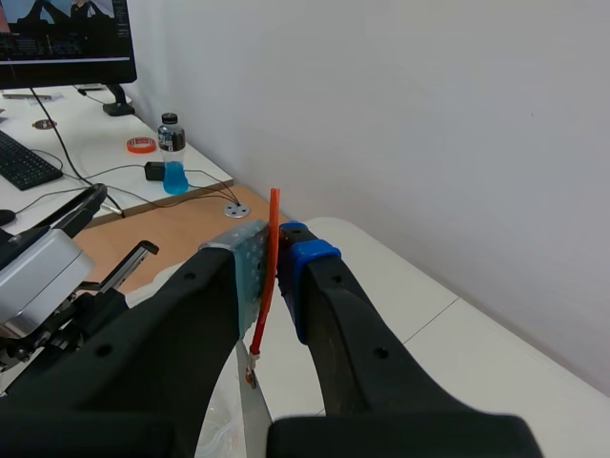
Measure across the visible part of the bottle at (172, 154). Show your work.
Actual size ~ 22.6 cm
Edges: (170, 112), (175, 193)
Size in the image = sqrt((175 - 170)**2 + (193 - 112)**2) = 81 px
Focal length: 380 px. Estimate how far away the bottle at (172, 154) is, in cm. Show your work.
Distance from the camera = focal length * actual size / size in the image = 380 * 22.6 / 81 = 106.0 cm
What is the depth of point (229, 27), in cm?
95.8
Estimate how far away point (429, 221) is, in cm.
71.7
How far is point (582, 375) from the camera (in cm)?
59.5
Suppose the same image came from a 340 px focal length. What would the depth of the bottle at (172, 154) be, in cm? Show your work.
Distance from the camera = focal length * actual size / size in the image = 340 * 22.6 / 81 = 94.9 cm
